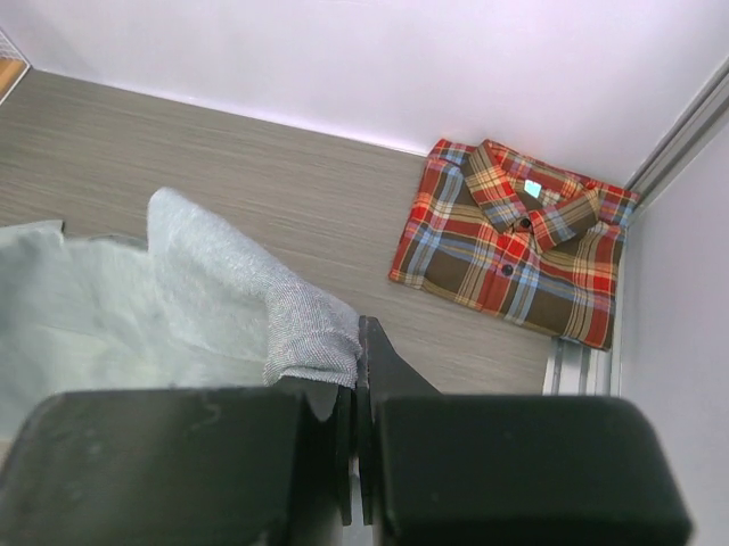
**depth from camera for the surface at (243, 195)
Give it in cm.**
61.8 cm.

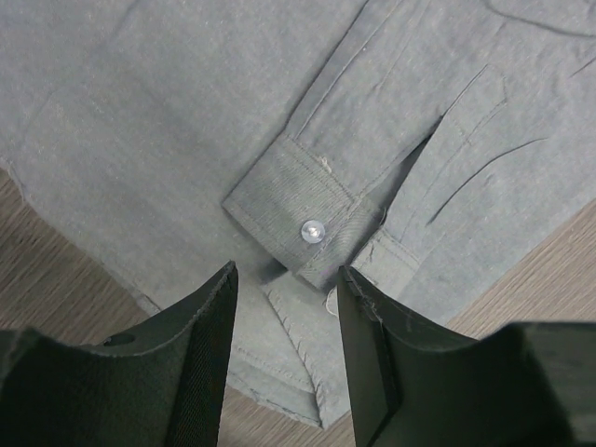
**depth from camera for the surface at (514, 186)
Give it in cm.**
21.2 cm.

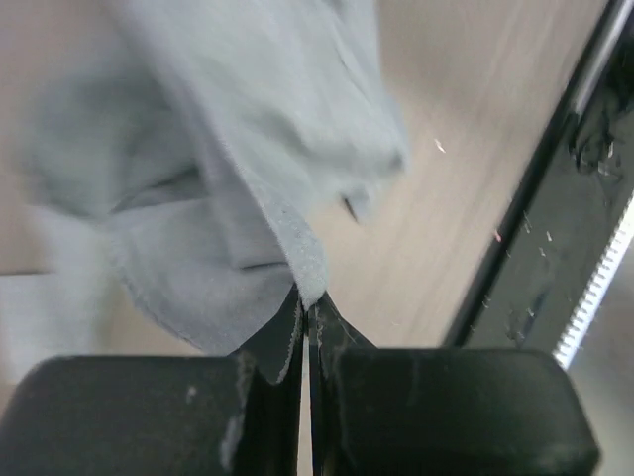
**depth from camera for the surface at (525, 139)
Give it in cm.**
41.1 cm.

